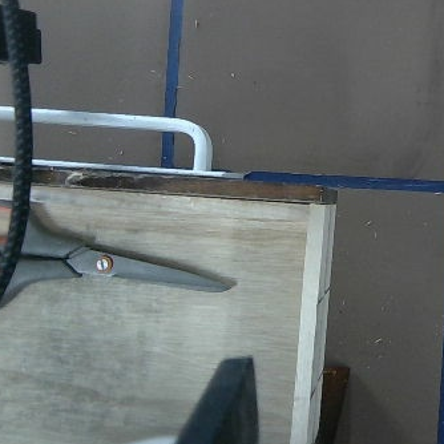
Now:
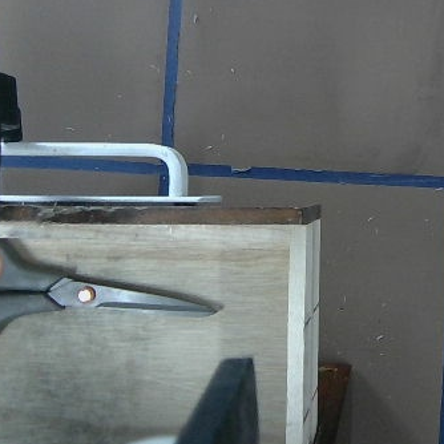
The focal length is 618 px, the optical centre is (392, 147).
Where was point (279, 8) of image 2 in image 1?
[280, 14]
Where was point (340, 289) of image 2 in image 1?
[340, 292]
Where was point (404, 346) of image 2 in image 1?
[403, 349]
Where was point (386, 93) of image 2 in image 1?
[385, 98]
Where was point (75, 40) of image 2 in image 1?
[77, 45]
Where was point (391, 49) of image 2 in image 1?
[390, 55]
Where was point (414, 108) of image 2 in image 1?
[412, 113]
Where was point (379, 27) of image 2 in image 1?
[378, 32]
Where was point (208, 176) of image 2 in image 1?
hidden
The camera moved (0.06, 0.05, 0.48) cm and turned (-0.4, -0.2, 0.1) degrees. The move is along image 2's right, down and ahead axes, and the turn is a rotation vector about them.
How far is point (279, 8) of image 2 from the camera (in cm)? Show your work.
In image 1: (280, 14)
Lens distortion: small
With the camera's turn undone = (280, 14) rotated by (0.4, 0.2, -0.1) degrees = (282, 10)
Parallax in x = 282 - 279 = 3 px, too small to triangulate
Depth ≈ 51.0 cm
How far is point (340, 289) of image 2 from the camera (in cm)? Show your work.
In image 1: (340, 292)
Lens distortion: small
With the camera's turn undone = (340, 292) rotated by (0.4, 0.2, -0.1) degrees = (343, 288)
Parallax in x = 343 - 340 = 3 px, too small to triangulate
Depth ≈ 51.1 cm
